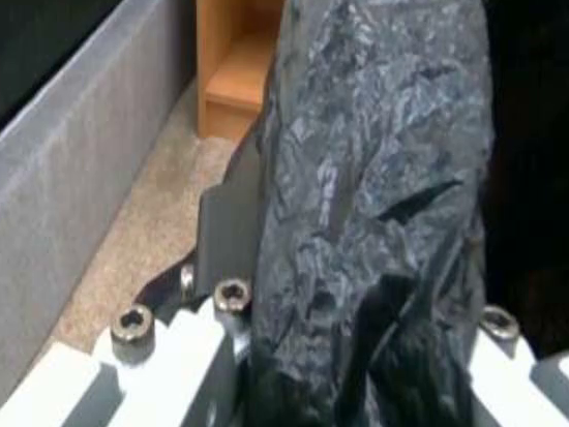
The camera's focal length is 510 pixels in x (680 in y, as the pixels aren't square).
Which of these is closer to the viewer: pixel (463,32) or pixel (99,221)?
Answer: pixel (463,32)
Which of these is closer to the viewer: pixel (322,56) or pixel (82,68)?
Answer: pixel (322,56)
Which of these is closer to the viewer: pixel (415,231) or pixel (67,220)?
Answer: pixel (415,231)
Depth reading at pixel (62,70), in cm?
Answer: 56.7cm
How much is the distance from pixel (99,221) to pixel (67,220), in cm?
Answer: 8.3cm
